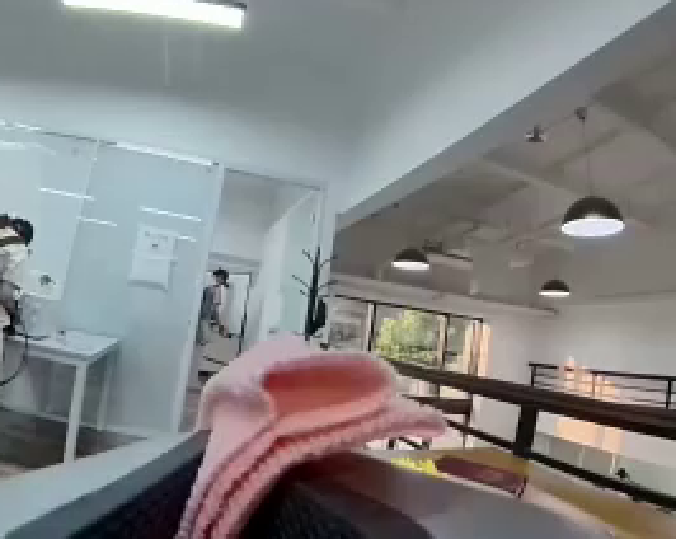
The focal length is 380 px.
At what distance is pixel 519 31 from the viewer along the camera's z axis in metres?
1.589

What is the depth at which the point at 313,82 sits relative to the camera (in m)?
3.345

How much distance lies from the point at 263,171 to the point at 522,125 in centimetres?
207.0

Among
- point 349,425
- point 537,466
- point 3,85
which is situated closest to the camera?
point 349,425

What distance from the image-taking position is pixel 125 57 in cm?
268.3

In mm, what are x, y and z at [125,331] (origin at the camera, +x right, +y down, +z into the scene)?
(-1606, 508, 2644)

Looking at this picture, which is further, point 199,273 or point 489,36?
point 199,273

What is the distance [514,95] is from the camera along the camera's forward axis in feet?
5.276

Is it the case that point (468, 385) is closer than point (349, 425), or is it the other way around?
point (349, 425)

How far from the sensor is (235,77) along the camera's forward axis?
3.103m

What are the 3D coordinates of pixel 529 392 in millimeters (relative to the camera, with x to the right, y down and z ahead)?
(714, 446, 1397)

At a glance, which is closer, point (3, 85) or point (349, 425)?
point (349, 425)

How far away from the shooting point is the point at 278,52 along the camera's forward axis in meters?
2.995

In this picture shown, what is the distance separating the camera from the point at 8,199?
7.630 ft

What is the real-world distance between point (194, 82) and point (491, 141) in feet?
8.114

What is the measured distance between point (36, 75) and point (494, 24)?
344.2 centimetres

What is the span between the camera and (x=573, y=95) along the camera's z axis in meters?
1.455

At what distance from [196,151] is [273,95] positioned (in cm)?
89.5

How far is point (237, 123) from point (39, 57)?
1928 mm

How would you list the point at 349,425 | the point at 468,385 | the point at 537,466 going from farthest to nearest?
the point at 468,385 > the point at 537,466 > the point at 349,425

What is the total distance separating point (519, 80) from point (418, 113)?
0.933m

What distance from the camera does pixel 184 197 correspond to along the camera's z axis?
9.539 ft

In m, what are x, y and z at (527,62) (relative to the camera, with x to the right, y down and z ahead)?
(0.857, -0.863, 1.542)
